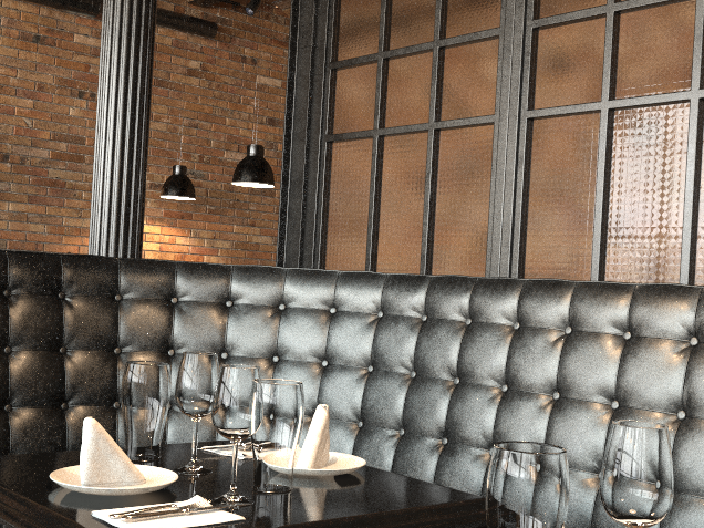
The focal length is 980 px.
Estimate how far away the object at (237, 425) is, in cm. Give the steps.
Edge pixels: (237, 365), (224, 503)
Actual size: about 24.9 cm
Size in the image = sqrt((237 - 224)^2 + (503 - 365)^2) = 139 px
Distance = focal length * actual size / size in the image = 980 * 24.9 / 139 = 175.6 cm
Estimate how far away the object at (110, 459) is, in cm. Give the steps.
Edge pixels: (83, 420), (175, 481)
Actual size: about 20.6 cm
Size in the image = sqrt((175 - 83)^2 + (481 - 420)^2) = 110 px
Distance = focal length * actual size / size in the image = 980 * 20.6 / 110 = 183.5 cm
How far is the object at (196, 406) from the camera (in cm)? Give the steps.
Edge pixels: (202, 352), (184, 474)
Actual size: about 25.5 cm
Size in the image = sqrt((202 - 184)^2 + (474 - 352)^2) = 123 px
Distance = focal length * actual size / size in the image = 980 * 25.5 / 123 = 203.2 cm
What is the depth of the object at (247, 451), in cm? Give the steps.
Edge pixels: (200, 446), (296, 452)
Actual size: about 22.5 cm
Size in the image = sqrt((296 - 200)^2 + (452 - 446)^2) = 96 px
Distance = focal length * actual size / size in the image = 980 * 22.5 / 96 = 229.7 cm
